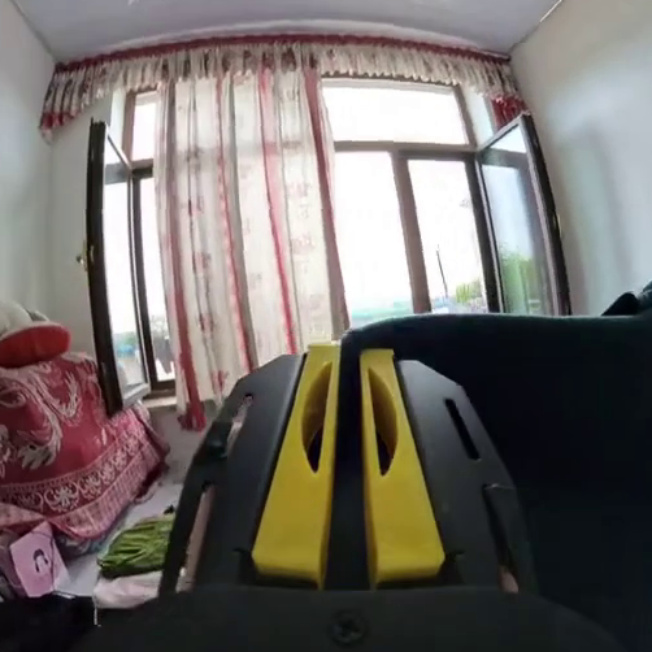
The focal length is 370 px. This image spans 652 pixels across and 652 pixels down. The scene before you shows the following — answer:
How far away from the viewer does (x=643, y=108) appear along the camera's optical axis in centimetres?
152.2

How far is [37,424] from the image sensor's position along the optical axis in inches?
45.15

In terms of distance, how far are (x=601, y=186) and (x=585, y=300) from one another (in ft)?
2.84

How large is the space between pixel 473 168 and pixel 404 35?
1.28 metres

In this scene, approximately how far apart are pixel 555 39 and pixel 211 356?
139.95 inches

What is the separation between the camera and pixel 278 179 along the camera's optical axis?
7.812ft

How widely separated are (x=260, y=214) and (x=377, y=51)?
162.8cm

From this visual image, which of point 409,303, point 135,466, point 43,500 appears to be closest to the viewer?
point 43,500

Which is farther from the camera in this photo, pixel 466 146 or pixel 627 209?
pixel 466 146

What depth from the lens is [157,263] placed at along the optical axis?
2.47 meters

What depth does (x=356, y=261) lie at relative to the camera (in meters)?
2.72

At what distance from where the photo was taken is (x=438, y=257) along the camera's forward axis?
113.38 inches

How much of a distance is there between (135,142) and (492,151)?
2841 mm

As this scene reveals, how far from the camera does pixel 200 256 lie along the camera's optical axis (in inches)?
90.48

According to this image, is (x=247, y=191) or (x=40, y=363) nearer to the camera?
(x=40, y=363)

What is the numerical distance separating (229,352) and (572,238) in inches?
104.24

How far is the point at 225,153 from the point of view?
2.31 meters

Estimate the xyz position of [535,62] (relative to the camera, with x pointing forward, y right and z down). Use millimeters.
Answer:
(2291, 1699, -2241)

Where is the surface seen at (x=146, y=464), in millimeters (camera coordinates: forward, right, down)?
(1944, -1083, 803)

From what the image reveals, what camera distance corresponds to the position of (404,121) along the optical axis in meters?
2.79

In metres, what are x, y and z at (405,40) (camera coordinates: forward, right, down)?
(2.422, 0.600, -2.331)

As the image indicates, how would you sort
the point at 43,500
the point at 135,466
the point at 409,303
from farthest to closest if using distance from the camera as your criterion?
the point at 409,303, the point at 135,466, the point at 43,500

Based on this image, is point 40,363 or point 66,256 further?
point 66,256
